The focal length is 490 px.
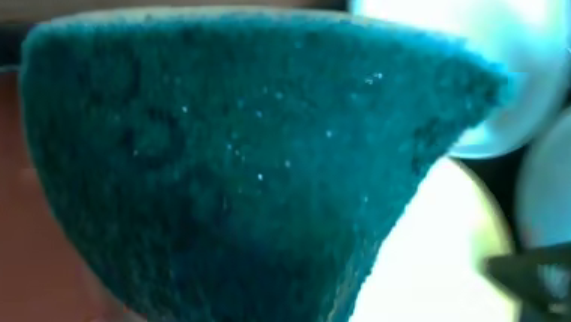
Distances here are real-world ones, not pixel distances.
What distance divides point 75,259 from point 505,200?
30.9 cm

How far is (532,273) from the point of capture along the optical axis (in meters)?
0.310

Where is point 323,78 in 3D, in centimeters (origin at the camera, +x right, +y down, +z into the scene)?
(0.5, -1.0, 6.3)

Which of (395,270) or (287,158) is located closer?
(287,158)

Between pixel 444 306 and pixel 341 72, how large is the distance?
30.7 cm

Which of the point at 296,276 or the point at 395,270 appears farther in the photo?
the point at 395,270

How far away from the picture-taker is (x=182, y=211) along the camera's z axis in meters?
0.065

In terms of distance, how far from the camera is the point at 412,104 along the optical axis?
0.218 feet

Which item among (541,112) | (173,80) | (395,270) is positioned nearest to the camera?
(173,80)

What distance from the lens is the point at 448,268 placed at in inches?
13.28

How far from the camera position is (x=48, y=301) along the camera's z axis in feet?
0.826

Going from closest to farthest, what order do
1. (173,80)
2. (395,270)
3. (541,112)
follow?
(173,80) → (395,270) → (541,112)

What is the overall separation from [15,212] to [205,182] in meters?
0.235

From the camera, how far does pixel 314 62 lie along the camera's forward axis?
0.062 metres

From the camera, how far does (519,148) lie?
0.387 m

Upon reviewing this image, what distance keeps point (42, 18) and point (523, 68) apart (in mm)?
339

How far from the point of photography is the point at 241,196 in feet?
0.209

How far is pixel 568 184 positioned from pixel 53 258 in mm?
376

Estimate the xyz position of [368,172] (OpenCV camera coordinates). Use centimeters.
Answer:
(1.1, 0.2, 6.6)

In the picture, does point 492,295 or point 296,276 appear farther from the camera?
point 492,295

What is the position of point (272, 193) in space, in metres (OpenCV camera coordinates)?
(-0.002, 0.004, 0.064)

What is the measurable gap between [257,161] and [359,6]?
0.300 metres

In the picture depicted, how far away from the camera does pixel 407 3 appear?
360 millimetres
